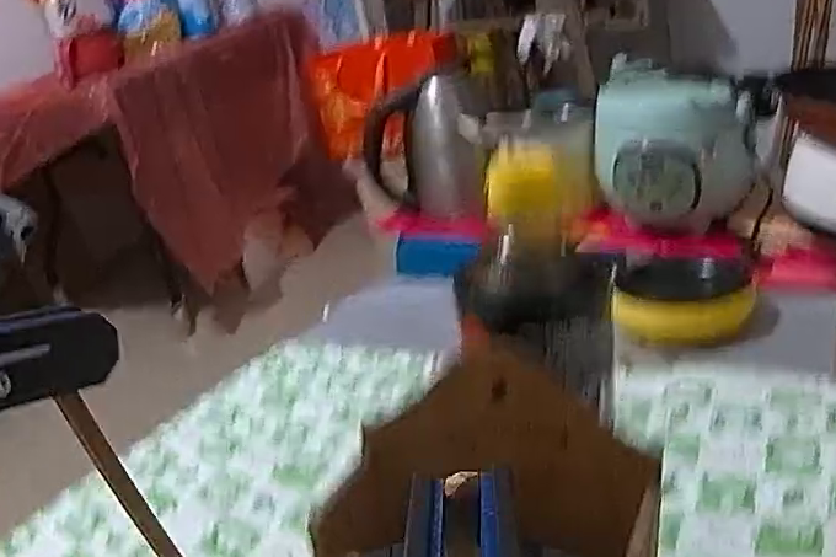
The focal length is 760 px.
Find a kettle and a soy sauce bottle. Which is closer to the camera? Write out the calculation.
Kettle: at (445, 105), depth ≈ 110.7 cm
Soy sauce bottle: at (526, 294), depth ≈ 32.9 cm
Depths: 32.9 < 110.7
Answer: soy sauce bottle
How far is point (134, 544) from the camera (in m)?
0.516
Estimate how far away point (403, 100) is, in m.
1.120
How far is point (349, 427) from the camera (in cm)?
65.2
